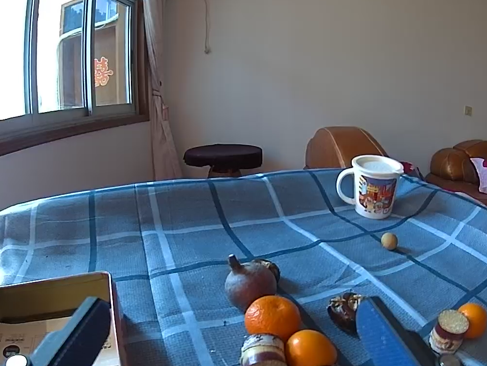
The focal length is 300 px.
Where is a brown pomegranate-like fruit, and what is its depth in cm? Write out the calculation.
Position in the image: (249, 283)
Edges: (241, 309), (255, 262)
Size in pixels = √((255 - 241)² + (309 - 262)²) = 49 px
Real size ≈ 4.7 cm
Depth = focal length · real size / size in pixels = 300 · 4.7 / 49 = 28.8 cm
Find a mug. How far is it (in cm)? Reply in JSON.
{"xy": [373, 193], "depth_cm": 48.4}
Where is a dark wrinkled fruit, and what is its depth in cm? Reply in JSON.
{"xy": [344, 310], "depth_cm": 24.8}
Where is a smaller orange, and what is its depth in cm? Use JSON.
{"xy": [310, 351], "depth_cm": 19.9}
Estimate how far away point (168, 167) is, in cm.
249.3
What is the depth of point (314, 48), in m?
2.20
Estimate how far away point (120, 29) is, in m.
1.94
